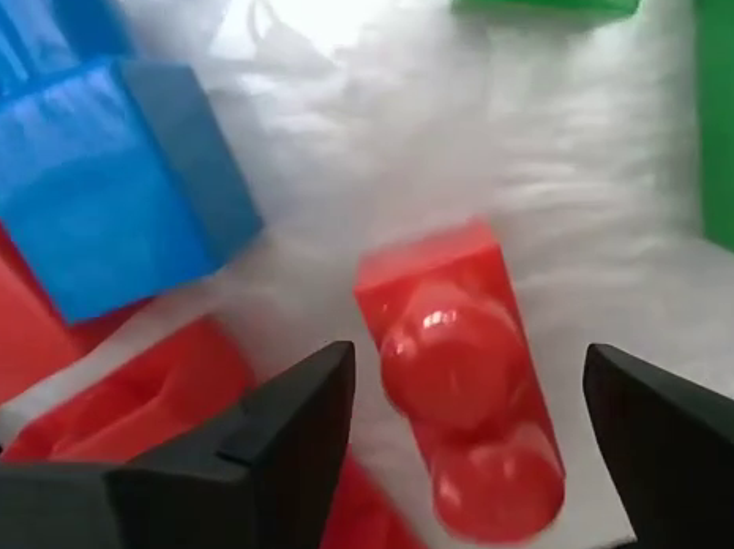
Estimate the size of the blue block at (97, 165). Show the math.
Physical size ≈ 3.7 cm
Opposite edges: (58, 76), (155, 293)
Size in pixels = √((155 - 58)² + (293 - 76)²) = 238 px
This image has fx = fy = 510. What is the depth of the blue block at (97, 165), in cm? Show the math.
Depth = focal length × physical size / size in pixels = 510 × 3.7 / 238 = 7.9 cm
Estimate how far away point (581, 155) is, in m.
0.11
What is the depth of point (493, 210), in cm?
11.9
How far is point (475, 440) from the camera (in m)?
0.10
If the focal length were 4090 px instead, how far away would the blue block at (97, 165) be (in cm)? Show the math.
Depth = focal length × physical size / size in pixels = 4090 × 3.7 / 238 = 63.6 cm
